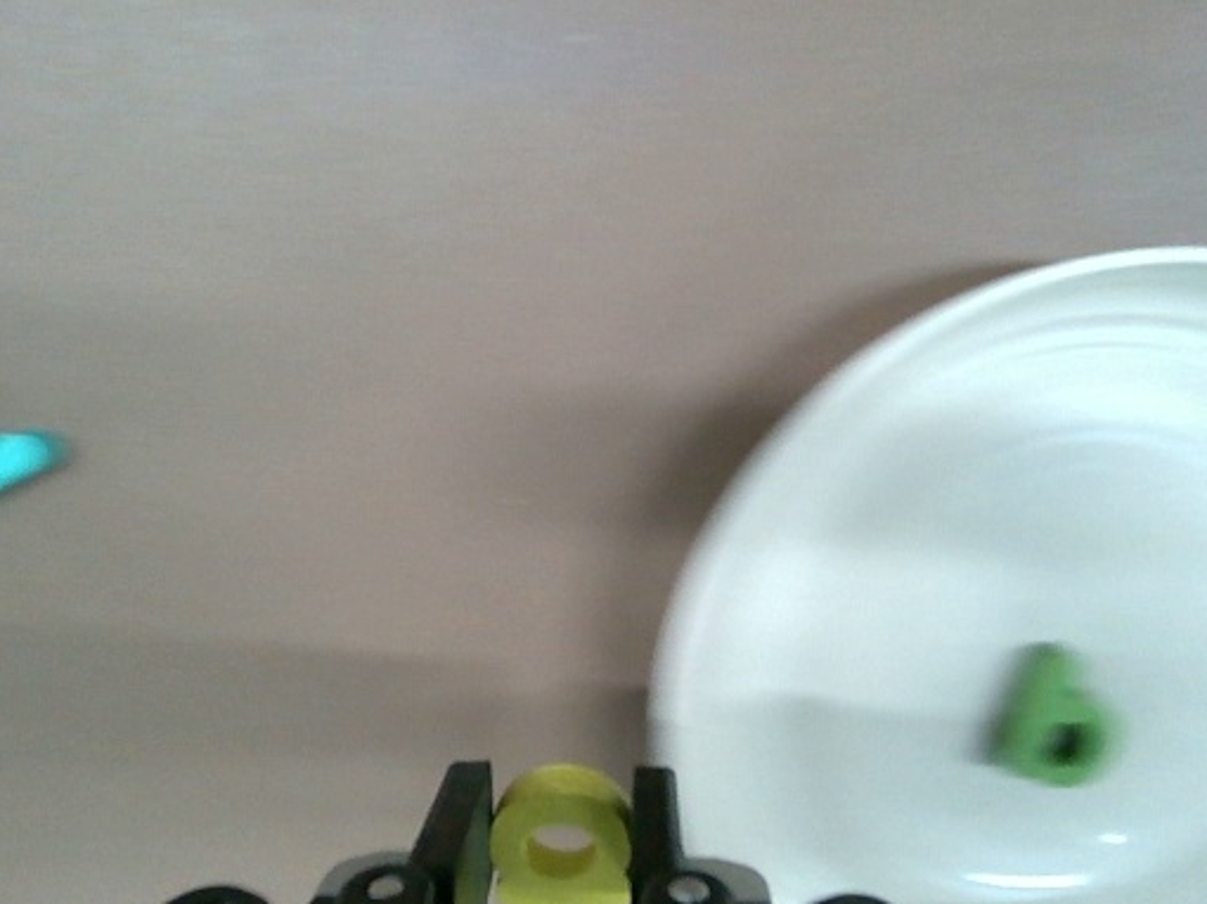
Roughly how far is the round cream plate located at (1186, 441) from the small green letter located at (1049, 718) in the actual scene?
2.7 inches
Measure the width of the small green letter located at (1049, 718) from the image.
1.0 inches
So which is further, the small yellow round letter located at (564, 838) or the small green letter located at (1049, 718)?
the small green letter
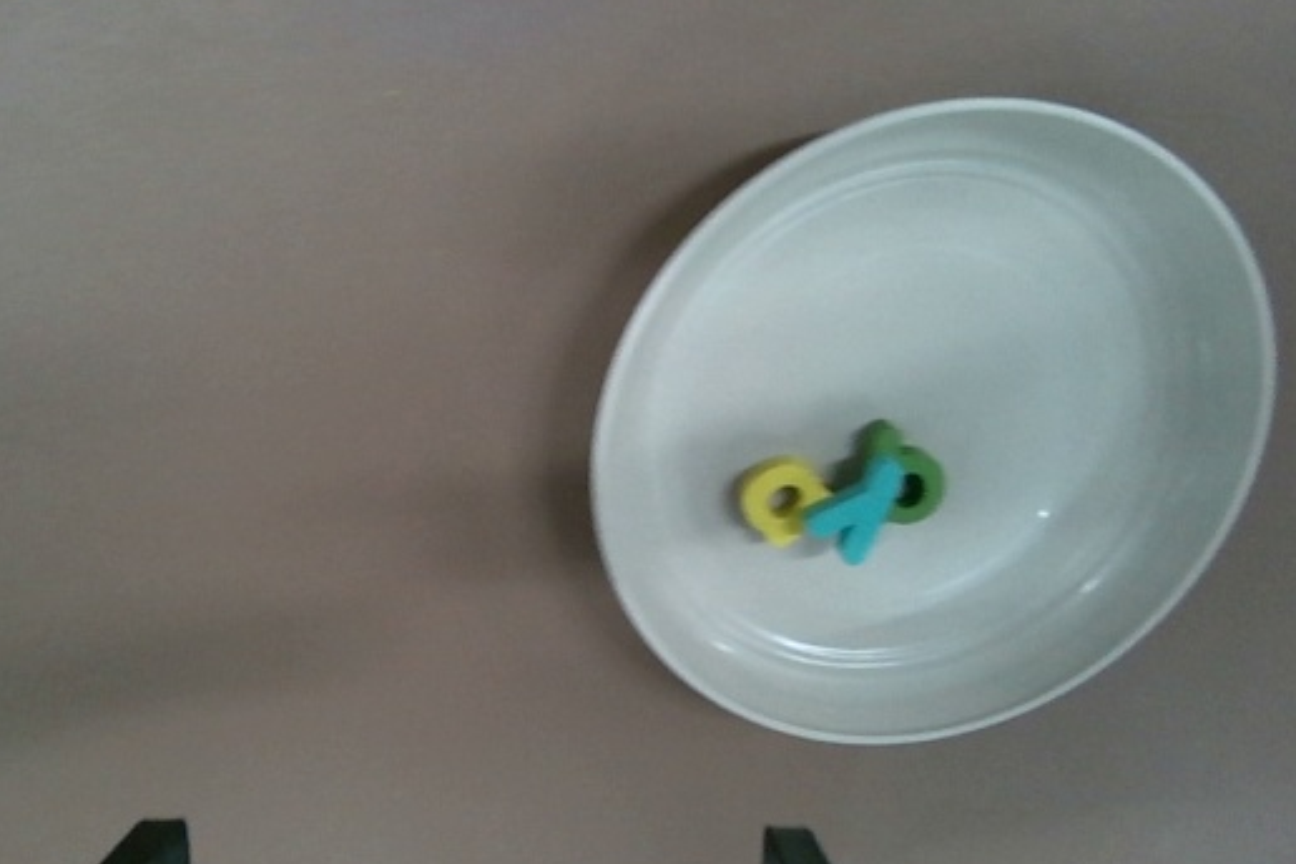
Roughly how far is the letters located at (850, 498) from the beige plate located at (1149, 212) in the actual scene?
4.4 inches
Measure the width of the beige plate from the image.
7.8 inches
